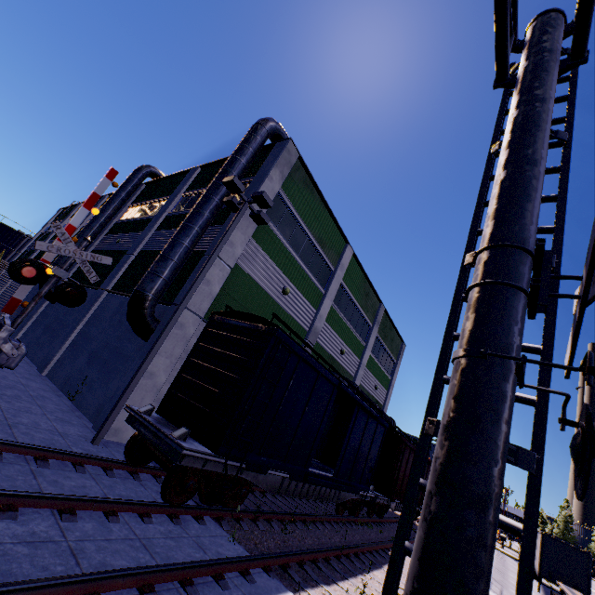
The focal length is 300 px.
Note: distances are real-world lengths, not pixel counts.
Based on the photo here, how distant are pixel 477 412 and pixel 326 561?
8963 millimetres

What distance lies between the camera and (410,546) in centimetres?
237

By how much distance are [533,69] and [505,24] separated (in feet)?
2.11

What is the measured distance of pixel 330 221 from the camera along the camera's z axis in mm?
18938

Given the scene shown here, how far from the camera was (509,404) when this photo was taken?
211 cm

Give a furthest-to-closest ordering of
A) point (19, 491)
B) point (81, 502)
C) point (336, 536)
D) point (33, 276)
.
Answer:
point (336, 536), point (33, 276), point (81, 502), point (19, 491)

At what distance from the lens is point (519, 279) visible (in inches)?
97.7

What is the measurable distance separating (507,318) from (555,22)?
4.64 meters

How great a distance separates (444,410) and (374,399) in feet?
89.1

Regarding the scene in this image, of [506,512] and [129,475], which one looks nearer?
[129,475]

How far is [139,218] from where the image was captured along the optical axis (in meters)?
20.9

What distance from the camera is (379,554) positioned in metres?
11.3

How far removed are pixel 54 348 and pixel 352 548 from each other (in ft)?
54.1

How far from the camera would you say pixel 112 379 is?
452 inches

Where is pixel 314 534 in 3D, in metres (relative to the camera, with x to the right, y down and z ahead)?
(0.59, 8.18, 10.29)

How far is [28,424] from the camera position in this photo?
7941 mm

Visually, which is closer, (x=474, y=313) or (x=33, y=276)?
(x=474, y=313)

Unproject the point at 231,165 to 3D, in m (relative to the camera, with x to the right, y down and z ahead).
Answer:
(-3.06, -6.10, 13.69)

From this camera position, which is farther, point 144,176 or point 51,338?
point 144,176

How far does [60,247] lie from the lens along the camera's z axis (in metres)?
8.78

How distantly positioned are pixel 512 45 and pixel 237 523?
11.5 m

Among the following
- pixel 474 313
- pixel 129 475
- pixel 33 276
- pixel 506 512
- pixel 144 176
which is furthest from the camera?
pixel 506 512

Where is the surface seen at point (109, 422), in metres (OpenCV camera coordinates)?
(-5.65, 3.75, 8.92)
